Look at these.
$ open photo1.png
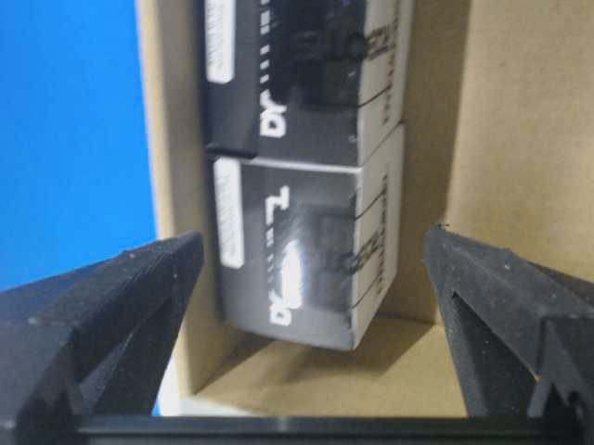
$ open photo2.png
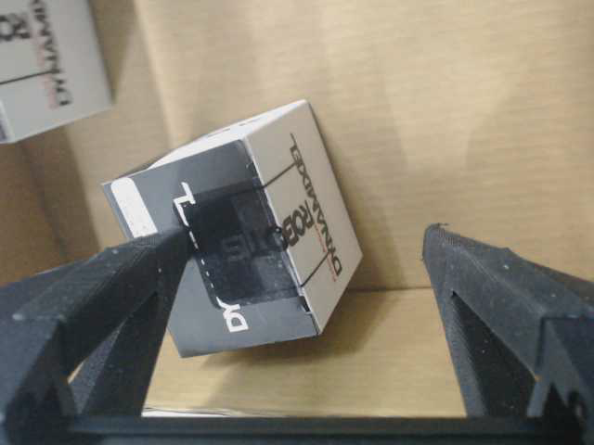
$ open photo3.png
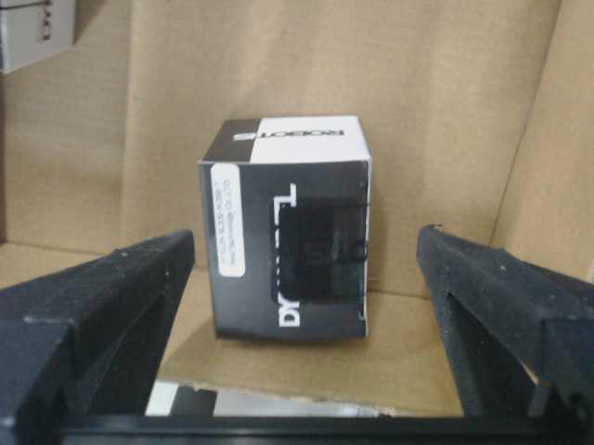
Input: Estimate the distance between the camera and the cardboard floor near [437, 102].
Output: 20.7 cm
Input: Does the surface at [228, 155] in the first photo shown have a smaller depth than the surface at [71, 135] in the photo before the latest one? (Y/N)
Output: Y
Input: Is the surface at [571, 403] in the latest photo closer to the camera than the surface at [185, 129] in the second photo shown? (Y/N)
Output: Y
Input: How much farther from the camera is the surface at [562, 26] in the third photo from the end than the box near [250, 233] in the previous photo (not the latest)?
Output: 2.4 cm
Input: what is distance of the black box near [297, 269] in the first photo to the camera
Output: 18.4 cm
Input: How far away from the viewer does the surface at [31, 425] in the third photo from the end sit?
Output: 8.0 cm
